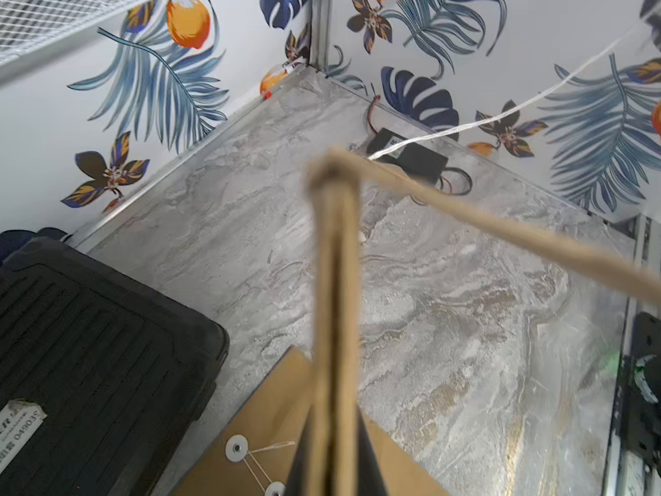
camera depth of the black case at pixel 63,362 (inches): 14.2
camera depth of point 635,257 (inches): 23.0
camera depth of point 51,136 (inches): 16.6
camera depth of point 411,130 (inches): 27.4
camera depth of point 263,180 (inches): 23.4
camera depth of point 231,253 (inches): 20.6
